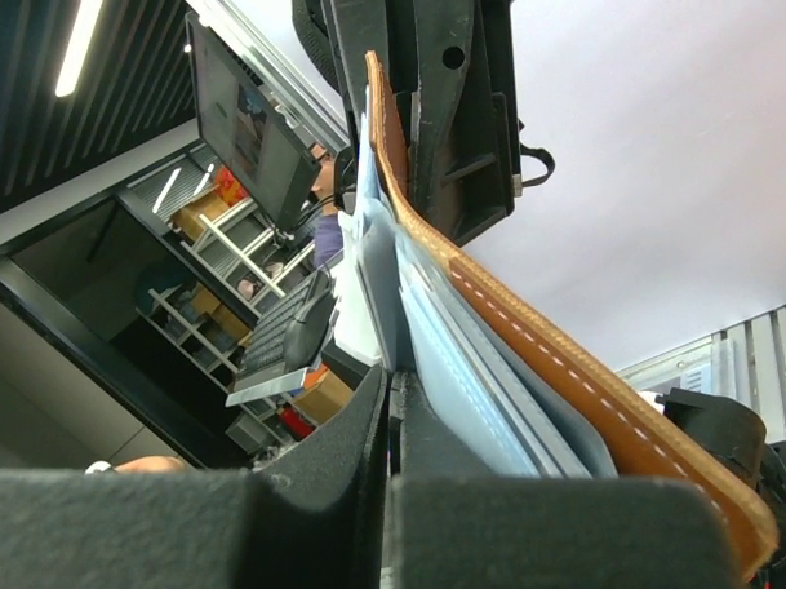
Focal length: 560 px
fingertips → the brown cover located at x=652, y=448 = 0.087 m
